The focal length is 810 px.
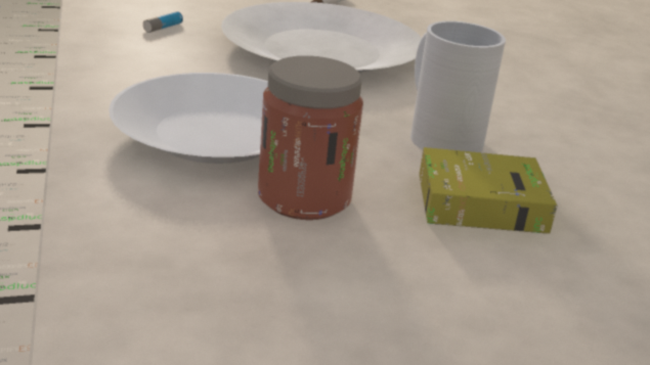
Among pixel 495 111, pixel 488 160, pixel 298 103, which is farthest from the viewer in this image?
pixel 495 111

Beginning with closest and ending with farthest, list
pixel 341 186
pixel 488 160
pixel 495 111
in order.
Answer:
pixel 341 186
pixel 488 160
pixel 495 111

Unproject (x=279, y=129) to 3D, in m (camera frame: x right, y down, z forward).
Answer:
(-0.031, -0.036, 0.559)

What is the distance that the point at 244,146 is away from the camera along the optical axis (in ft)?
2.225

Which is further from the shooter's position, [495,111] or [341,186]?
[495,111]

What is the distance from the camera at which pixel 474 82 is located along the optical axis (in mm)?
672

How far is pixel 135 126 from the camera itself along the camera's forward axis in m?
0.673

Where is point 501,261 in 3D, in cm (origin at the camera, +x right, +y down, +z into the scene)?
(12.5, 5.6, 56.6)

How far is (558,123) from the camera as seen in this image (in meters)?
0.796

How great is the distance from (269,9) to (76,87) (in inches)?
11.34

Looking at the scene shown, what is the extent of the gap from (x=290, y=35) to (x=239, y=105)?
0.730 ft

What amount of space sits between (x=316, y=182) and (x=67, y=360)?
207 mm

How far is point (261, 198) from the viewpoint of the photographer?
599 mm

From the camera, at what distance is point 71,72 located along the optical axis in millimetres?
793

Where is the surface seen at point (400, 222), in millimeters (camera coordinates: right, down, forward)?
(57, 30, 601)

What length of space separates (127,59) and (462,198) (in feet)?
1.344

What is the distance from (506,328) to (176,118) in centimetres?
35.6

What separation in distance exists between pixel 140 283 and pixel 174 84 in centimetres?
28.0

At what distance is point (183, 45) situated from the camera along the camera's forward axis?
88.7cm

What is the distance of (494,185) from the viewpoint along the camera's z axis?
60.9 centimetres

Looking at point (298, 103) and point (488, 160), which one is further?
point (488, 160)

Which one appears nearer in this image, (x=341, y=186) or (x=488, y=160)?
(x=341, y=186)

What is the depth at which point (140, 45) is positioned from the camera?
2.867 ft
